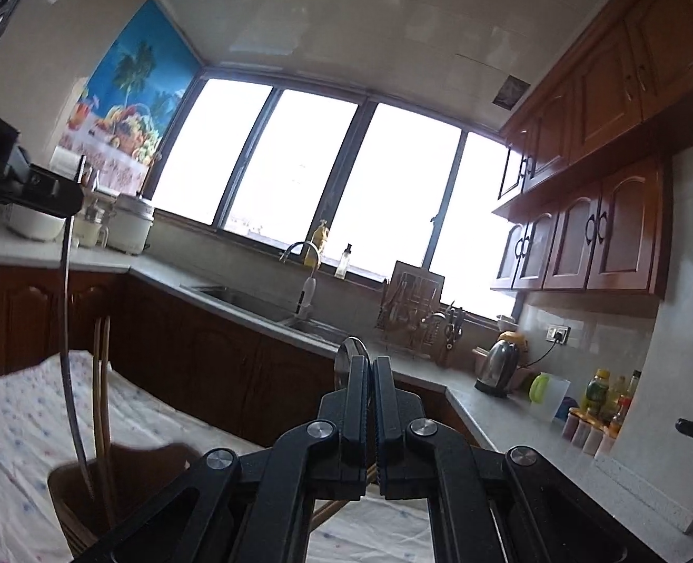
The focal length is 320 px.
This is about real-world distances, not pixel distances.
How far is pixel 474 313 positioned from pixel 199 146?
7.013 ft

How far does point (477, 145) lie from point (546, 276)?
117.2 cm

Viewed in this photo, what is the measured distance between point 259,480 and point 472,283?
1945mm

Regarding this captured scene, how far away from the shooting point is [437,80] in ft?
5.08

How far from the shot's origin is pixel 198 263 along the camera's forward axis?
1.82 m

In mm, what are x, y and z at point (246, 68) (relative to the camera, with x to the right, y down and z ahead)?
(-765, -1566, 1938)

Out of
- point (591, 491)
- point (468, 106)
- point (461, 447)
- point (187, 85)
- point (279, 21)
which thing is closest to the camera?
point (461, 447)

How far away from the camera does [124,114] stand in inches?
56.95

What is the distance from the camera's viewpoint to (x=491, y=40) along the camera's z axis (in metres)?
1.07

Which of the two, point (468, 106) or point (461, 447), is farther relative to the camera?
point (468, 106)

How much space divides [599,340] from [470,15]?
1479 millimetres

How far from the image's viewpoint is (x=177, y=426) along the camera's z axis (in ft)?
1.36

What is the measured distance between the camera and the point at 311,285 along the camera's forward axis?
1577 mm

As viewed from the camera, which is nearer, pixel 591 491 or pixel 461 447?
pixel 461 447

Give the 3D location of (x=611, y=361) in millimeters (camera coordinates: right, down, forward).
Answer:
(973, 301, 877)

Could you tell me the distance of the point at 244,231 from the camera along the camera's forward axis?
6.439 ft

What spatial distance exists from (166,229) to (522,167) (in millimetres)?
2113

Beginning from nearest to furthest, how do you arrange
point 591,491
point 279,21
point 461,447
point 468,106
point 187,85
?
point 461,447
point 591,491
point 279,21
point 468,106
point 187,85

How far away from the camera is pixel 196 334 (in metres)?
1.19

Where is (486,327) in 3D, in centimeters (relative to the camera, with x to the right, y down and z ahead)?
(75.1, 24.8, 161.7)

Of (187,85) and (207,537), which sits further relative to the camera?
(187,85)

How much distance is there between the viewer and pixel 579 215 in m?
0.97

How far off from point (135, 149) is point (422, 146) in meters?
1.90
